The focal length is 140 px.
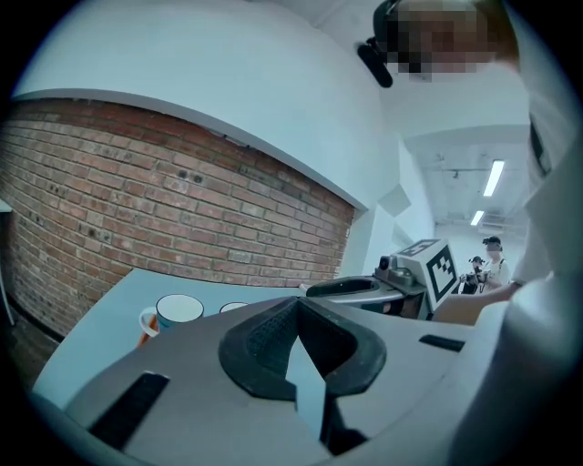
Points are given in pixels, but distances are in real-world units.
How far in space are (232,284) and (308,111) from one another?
96.5 cm

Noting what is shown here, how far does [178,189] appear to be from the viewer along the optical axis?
1.499ft

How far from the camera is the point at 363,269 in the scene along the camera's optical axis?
88.8 centimetres

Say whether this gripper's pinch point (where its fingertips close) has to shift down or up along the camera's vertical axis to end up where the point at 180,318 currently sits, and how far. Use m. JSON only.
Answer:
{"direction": "down", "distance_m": 0.067}

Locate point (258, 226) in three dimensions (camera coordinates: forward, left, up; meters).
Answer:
(0.663, 0.174, 0.027)

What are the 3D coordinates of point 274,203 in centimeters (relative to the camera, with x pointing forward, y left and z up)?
(69.5, 9.8, 14.6)

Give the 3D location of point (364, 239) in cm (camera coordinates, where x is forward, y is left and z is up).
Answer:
(93.6, -51.8, -6.0)

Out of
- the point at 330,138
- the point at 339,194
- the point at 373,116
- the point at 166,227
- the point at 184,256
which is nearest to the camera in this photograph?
the point at 166,227

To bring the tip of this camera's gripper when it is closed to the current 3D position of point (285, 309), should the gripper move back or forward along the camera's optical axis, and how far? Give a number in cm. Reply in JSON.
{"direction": "back", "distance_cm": 2.1}

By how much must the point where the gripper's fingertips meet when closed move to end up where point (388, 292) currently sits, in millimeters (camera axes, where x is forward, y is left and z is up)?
(19, -99, -15)

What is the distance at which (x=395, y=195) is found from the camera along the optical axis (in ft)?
2.855

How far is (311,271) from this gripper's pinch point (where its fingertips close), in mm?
808

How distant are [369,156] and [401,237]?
1346 millimetres

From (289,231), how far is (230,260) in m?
0.340

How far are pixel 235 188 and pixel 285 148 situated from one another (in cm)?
28.7

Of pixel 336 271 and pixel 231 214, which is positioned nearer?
pixel 231 214

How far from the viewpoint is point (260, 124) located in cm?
47.3

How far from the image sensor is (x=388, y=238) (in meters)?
1.056

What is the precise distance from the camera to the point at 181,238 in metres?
0.482

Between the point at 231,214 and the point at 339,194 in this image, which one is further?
the point at 339,194

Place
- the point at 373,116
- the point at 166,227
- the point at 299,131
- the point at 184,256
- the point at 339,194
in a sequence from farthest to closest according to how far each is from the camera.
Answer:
the point at 373,116 > the point at 339,194 > the point at 299,131 > the point at 184,256 > the point at 166,227

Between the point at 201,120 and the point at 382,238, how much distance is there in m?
1.325

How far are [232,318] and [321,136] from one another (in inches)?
32.25

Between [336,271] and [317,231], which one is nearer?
[317,231]

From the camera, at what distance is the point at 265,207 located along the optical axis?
0.672 meters

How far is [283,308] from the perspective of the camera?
0.288 feet

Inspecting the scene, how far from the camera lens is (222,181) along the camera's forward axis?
55.0cm
